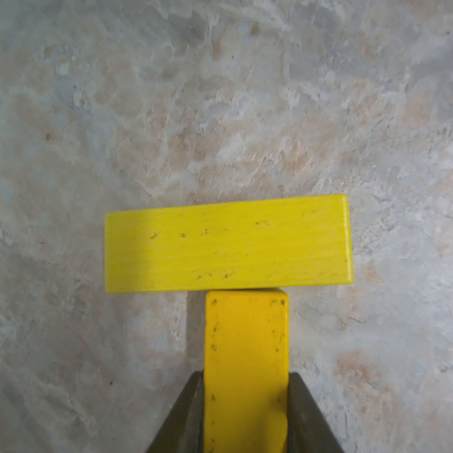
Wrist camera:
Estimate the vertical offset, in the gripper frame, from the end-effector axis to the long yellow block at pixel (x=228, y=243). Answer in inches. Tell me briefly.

Move the gripper 1.9 in up.

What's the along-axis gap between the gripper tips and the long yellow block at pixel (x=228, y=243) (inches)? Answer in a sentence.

For the fingertips to be even with the long yellow block at pixel (x=228, y=243), the arm must advance 0.5 in.

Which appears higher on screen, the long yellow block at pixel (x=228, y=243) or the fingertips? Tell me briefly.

In the photo, the long yellow block at pixel (x=228, y=243) appears higher than the fingertips.

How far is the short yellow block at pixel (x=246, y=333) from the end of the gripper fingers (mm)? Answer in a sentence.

The distance from the fingertips to the short yellow block at pixel (x=246, y=333) is 25 mm.

